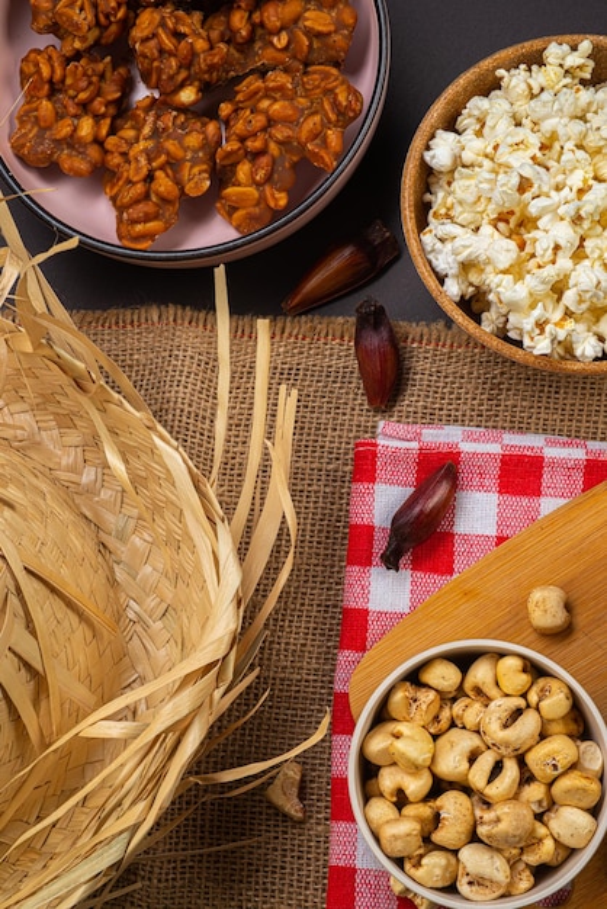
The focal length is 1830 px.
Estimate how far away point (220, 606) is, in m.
0.648
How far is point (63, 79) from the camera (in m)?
0.754
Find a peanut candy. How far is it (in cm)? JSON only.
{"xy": [279, 138], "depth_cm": 73.8}
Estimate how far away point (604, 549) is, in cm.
71.0
